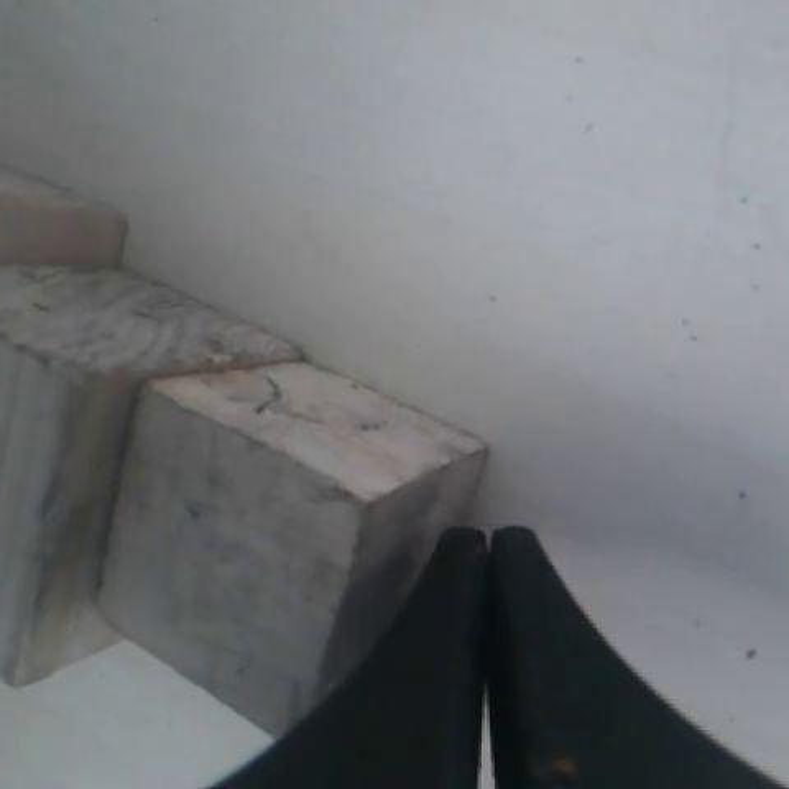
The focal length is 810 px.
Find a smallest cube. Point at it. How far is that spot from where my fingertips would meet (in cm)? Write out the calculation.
Where the fingertips would meet: pixel (480, 577), depth ≈ 12.0 cm
Smallest cube: pixel (286, 500), depth ≈ 10.5 cm
Forward = object depth - fingertip depth = 10.5 - 12.0 = -1.5 cm
Right of the fingertips ≈ -2.5 cm
Down from the fingertips ≈ -1.4 cm
Straight-line distance = √(forward² + right² + down²) = √((-1.5)² + (-2.5)² + (-1.4)²) = 3.2 cm
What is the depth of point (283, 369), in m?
0.139
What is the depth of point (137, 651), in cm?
17.5
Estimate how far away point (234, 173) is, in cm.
15.1
